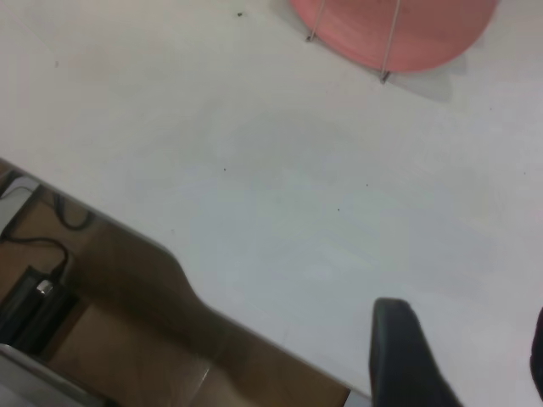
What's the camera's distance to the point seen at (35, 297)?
48.5 inches
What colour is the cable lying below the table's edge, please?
Black.
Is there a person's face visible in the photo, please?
No, there isn't.
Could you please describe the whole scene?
A pale, lightly marked tabletop fills most of the view, with a rounded reddish-pink object and thin metal wires at the top edge. Dark gripper fingers reach in at the lower right. Beyond the table's edge at the lower left, there is a brown floor with dark equipment and a black cable.
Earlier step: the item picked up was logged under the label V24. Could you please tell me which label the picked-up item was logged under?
The item was logged under the label V24.
